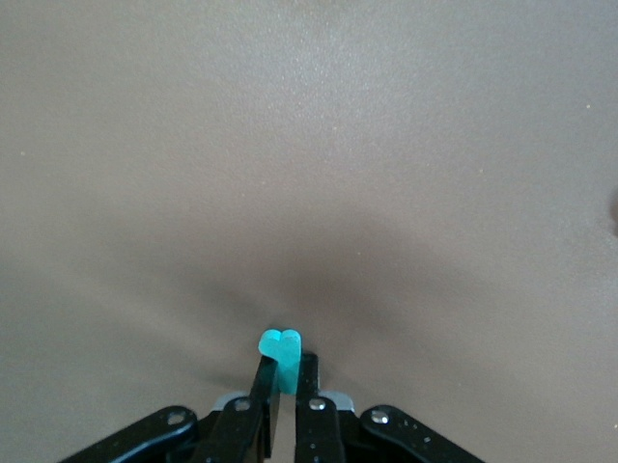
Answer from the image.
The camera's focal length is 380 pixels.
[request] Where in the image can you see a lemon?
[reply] There isn't a lemon in this view.
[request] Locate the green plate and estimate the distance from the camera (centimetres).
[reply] I can't find the green plate in this picture.
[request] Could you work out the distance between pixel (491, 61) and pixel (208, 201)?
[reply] 11.5 cm
